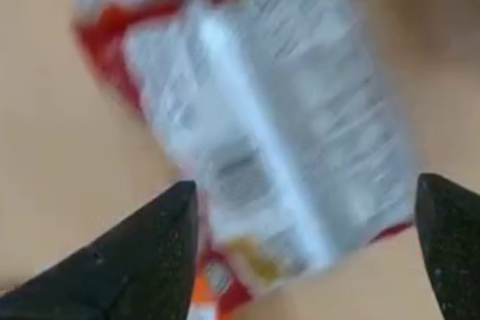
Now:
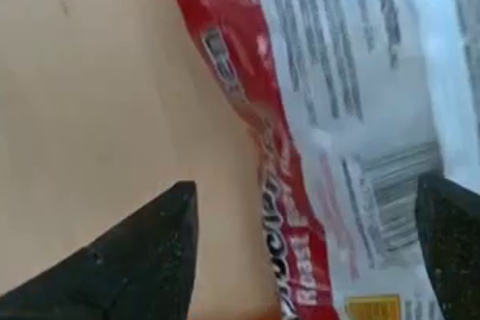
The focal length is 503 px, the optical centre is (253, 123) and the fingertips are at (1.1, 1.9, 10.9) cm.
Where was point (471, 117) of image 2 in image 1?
[269, 117]
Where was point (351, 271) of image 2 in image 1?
[223, 220]
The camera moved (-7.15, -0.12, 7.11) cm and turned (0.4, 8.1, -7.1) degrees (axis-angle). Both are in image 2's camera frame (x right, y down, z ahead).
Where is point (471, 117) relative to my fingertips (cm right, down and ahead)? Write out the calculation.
In image 1: (269, 117)
Lens distortion: small
With the camera's turn undone = (269, 117) rotated by (-0.4, -8.1, 7.1) degrees = (198, 118)
Shift in x = 198 − 471 = -273 px
Pixels from centre = 198 − 253 = -55 px
Depth = (focal length × move right − pixels from centre × move ahead) / shift = (503 × (-7.15) − (-55) × 7.11) / (-273) = (-3596.45 − (-391.05)) / (-273) = -3205.4 / (-273) = 11.7 cm
Right of the camera = (x − centre x) × depth / focal length = (471 − 253) × 11.7 / 503 = 5.1 cm
Down from the camera = (y − centre y) × depth / focal length = (117 − 123) × 11.7 / 503 = -0.1 cm
Offset = (right, down, depth) − fingertips = (5.1, -0.1, 11.7) − (1.1, 1.9, 10.9) = (4.0, -2.0, 0.8) cm
Between the fingers? no
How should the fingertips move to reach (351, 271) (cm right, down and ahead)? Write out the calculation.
In image 1: (223, 220)
Lens distortion: small
With the camera's turn undone = (223, 220) rotated by (-0.4, -8.1, 7.1) degrees = (138, 217)
Shift in x = 138 − 351 = -213 px
Pixels from centre = 138 − 253 = -115 px
Depth = (focal length × move right − pixels from centre × move ahead) / shift = (503 × (-7.15) − (-115) × 7.11) / (-213) = (-3596.45 − (-817.65)) / (-213) = -2778.8 / (-213) = 13.0 cm
Right of the camera = (x − centre x) × depth / focal length = (351 − 253) × 13.0 / 503 = 2.5 cm
Down from the camera = (y − centre y) × depth / focal length = (271 − 123) × 13.0 / 503 = 3.8 cm
Offset = (right, down, depth) − fingertips = (2.5, 3.8, 13.0) − (1.1, 1.9, 10.9) = (1.4, 1.9, 2.1) cm
Between the fingers? no
